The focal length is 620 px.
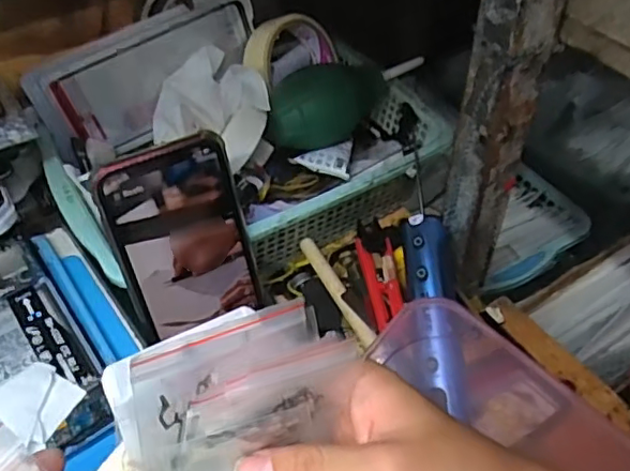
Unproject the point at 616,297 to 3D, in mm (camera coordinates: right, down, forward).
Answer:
(258, 53, 531)

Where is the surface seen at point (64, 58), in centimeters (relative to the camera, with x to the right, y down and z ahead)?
(-17.7, -12.5, 43.9)

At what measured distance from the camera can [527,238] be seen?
23.68 inches

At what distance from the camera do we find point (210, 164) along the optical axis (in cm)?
35.1

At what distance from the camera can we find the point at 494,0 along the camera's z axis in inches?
11.74

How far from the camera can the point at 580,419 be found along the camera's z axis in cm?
34.4

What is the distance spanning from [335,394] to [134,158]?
162 mm

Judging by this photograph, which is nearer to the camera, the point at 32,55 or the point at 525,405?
the point at 525,405

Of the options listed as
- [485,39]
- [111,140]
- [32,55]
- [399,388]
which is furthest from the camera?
[111,140]

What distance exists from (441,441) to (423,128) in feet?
0.931

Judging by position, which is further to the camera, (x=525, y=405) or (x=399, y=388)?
(x=525, y=405)

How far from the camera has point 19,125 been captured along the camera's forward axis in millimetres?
379

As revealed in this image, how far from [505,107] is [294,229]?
16.7cm

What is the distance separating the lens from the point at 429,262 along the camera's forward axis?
0.393m

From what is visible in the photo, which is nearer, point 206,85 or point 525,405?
point 525,405

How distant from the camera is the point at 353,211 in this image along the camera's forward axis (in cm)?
45.1

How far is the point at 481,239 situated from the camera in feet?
1.336

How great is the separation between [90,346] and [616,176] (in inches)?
21.56

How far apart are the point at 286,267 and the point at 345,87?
138 mm

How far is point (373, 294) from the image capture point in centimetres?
40.5

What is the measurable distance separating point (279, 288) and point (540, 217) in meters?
0.313

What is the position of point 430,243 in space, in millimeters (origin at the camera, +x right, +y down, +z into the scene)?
(74, 5, 398)

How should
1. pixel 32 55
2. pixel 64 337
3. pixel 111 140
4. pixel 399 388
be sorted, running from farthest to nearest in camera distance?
pixel 111 140 → pixel 32 55 → pixel 64 337 → pixel 399 388
